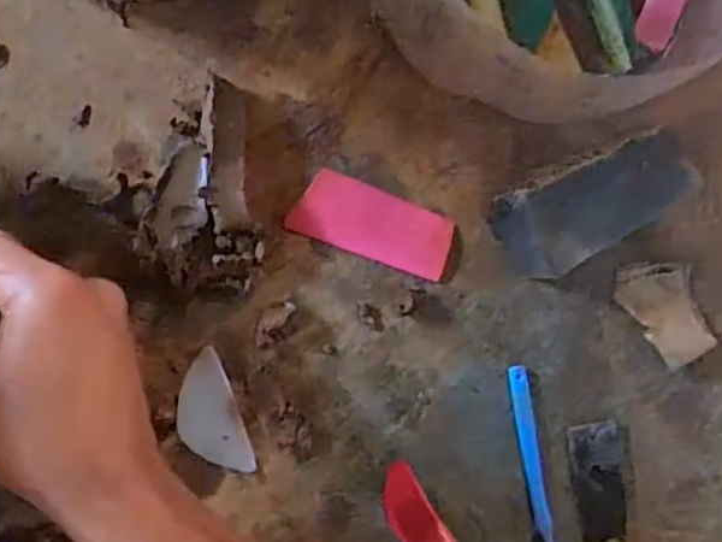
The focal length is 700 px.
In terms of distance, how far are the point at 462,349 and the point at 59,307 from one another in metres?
0.281

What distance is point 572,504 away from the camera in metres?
0.489

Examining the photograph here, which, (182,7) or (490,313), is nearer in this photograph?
(182,7)

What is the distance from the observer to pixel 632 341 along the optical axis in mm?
499

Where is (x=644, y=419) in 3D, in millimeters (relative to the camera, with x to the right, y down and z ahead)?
(198, 104, 506)

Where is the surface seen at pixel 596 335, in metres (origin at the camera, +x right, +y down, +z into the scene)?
(0.162, 0.044, 0.497)

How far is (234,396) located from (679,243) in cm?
32.6

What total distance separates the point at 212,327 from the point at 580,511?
0.918 ft

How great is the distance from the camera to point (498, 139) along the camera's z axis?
478 mm

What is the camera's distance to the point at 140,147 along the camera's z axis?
44.4cm

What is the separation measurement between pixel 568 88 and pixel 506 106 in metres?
0.041

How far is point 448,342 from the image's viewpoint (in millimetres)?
480

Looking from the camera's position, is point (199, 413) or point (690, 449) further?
point (690, 449)

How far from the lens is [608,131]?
45.4 cm

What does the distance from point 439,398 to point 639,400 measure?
144 millimetres

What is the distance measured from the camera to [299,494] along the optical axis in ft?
1.494

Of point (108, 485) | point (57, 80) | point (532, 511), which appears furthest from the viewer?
point (532, 511)

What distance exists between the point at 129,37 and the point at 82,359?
24.9 centimetres

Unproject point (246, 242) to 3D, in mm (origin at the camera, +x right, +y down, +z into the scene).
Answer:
(-73, -18, 441)

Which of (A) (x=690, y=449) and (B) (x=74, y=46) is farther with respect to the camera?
(A) (x=690, y=449)

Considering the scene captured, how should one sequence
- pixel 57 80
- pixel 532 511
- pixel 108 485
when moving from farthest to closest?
pixel 532 511 → pixel 57 80 → pixel 108 485

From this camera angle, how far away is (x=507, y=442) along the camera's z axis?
48.8 centimetres

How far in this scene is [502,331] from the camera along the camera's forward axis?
487 millimetres
